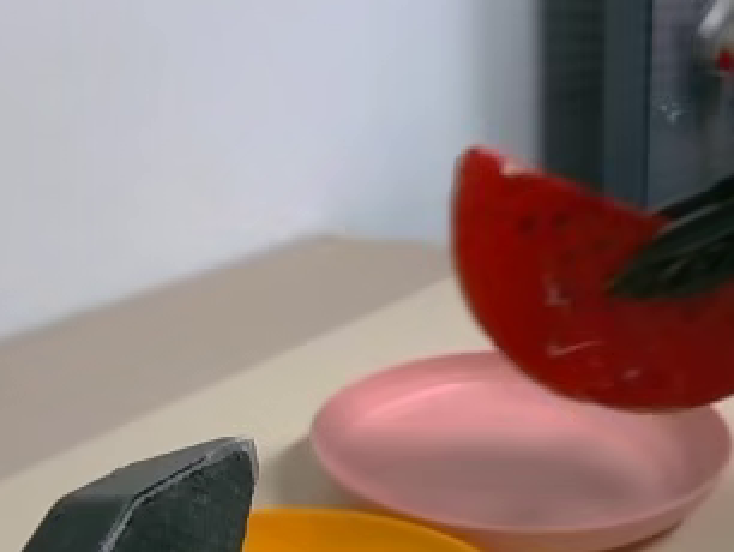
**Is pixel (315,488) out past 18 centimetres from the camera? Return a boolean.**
True

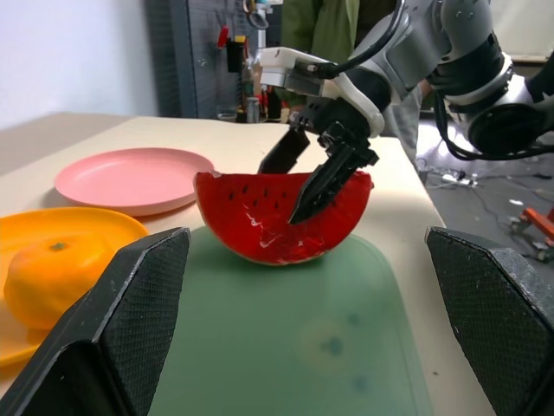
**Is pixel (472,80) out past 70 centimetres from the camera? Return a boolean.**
False

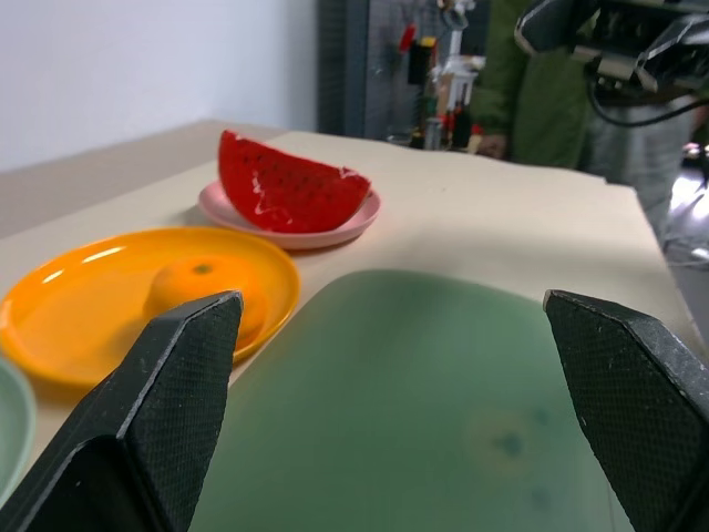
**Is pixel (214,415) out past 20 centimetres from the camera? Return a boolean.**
False

